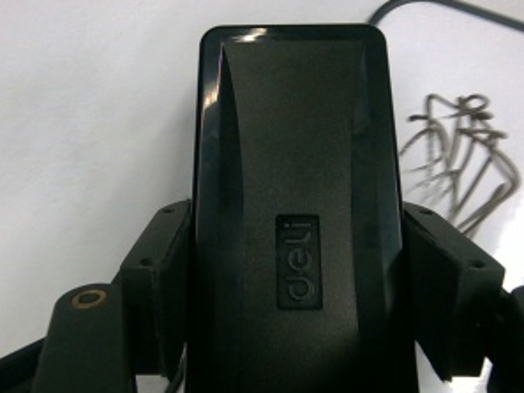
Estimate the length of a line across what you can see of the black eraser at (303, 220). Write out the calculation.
Physical size ≈ 4.3 cm
Opposite edges: (191, 220), (401, 220)
Size in pixels = 401 - 191 = 210 px
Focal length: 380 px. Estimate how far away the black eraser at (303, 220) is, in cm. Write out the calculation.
Depth = focal length · physical size / size in pixels = 380 · 4.3 / 210 = 7.8 cm
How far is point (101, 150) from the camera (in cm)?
13.9
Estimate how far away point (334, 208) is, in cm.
7.9
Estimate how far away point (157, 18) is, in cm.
14.9
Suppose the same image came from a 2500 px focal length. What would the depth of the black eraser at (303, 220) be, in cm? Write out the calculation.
Depth = focal length · physical size / size in pixels = 2500 · 4.3 / 210 = 51.2 cm
